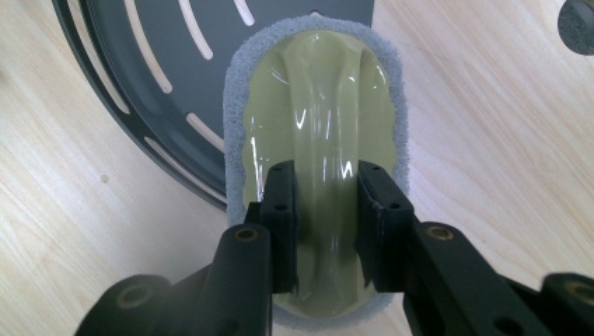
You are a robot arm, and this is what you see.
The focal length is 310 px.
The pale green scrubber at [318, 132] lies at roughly 0.09 m from the camera.
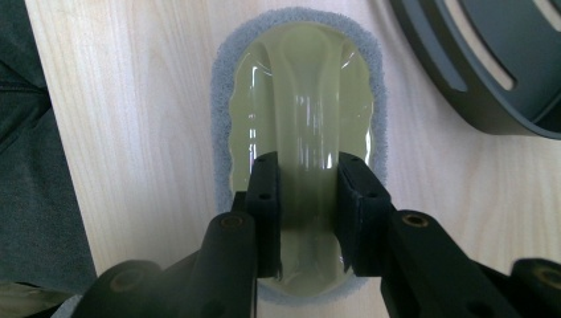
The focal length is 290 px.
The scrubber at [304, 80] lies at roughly 0.09 m from the camera.
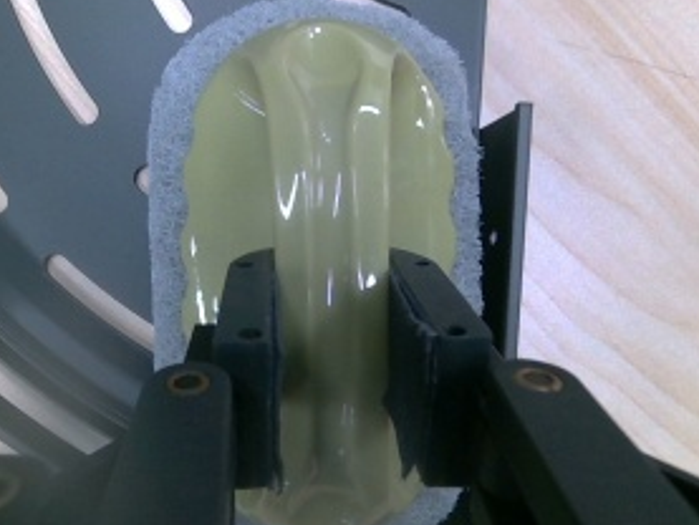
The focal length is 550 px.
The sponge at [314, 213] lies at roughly 0.09 m from the camera.
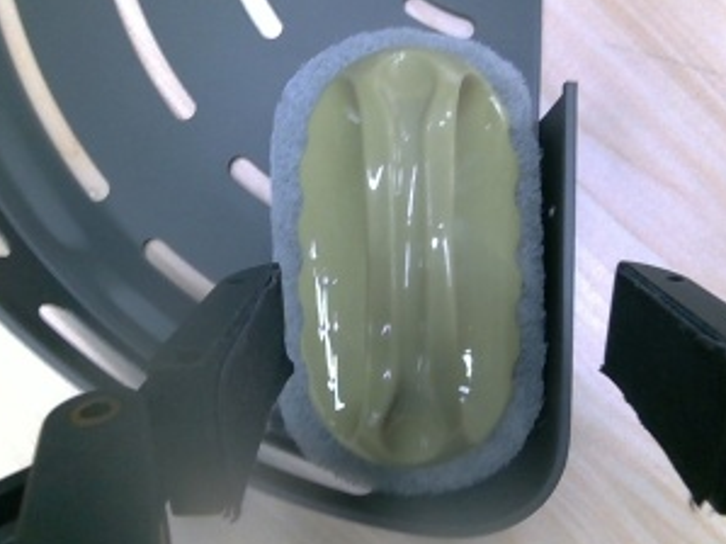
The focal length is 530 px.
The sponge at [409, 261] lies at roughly 0.13 m from the camera.
